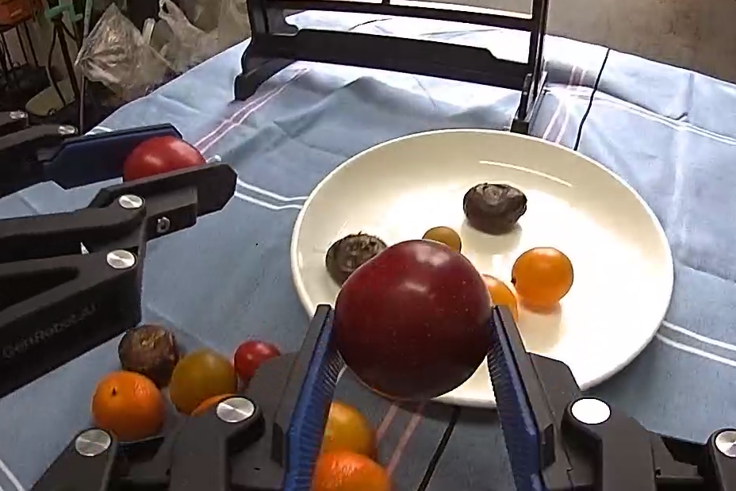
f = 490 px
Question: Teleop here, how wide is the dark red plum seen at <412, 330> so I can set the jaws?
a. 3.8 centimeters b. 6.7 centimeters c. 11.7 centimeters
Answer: a

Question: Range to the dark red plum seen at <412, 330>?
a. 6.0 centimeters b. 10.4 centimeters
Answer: b

